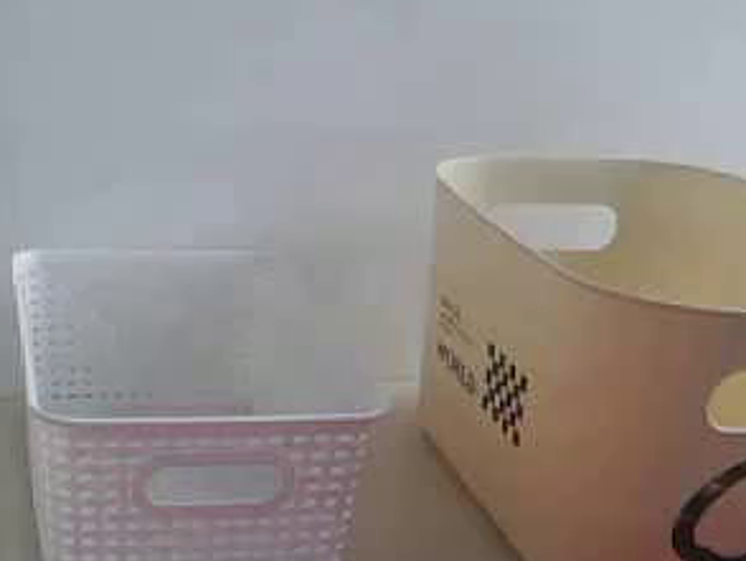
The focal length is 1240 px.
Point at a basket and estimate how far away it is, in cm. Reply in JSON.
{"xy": [196, 432], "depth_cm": 47.6}
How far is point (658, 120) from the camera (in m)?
0.732
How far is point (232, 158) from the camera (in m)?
0.669
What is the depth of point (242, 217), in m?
0.685
